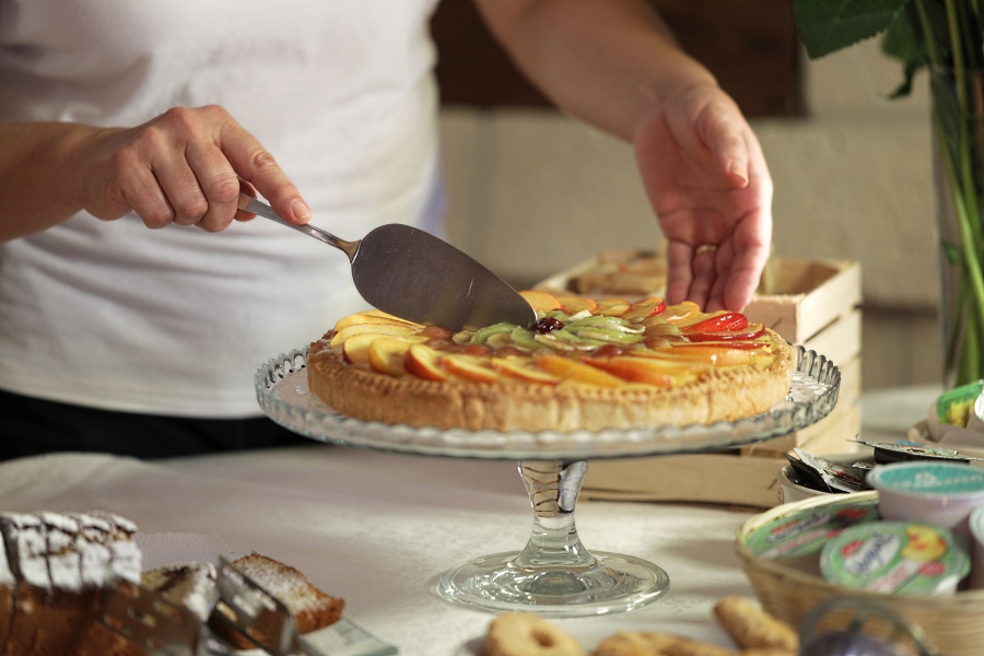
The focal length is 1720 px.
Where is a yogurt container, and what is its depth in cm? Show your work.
Location: (895, 559)
Opposite edges: (820, 555), (969, 562)
Size in pixels = sqrt((969 - 820)^2 + (562 - 555)^2) = 149 px
Actual size: about 7.1 cm
Depth = focal length * actual size / size in pixels = 1720 * 7.1 / 149 = 82.0 cm
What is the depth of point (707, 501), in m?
1.140
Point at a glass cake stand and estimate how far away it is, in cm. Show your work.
Location: (549, 487)
Opposite edges: (260, 403), (829, 412)
Size in pixels = sqrt((829 - 260)^2 + (412 - 403)^2) = 569 px
Actual size: about 31.6 cm
Depth = focal length * actual size / size in pixels = 1720 * 31.6 / 569 = 95.5 cm
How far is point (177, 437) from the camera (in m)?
1.322
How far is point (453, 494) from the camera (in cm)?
116.8
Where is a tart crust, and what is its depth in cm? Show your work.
Location: (547, 399)
Opposite edges: (311, 389), (783, 396)
Size in pixels = sqrt((783 - 311)^2 + (396 - 389)^2) = 472 px
Actual size: about 24.7 cm
Depth = focal length * actual size / size in pixels = 1720 * 24.7 / 472 = 90.0 cm
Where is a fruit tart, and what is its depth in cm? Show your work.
Location: (553, 366)
Opposite edges: (307, 373), (789, 363)
Size in pixels = sqrt((789 - 307)^2 + (373 - 363)^2) = 482 px
Actual size: about 26.1 cm
Depth = focal length * actual size / size in pixels = 1720 * 26.1 / 482 = 93.1 cm
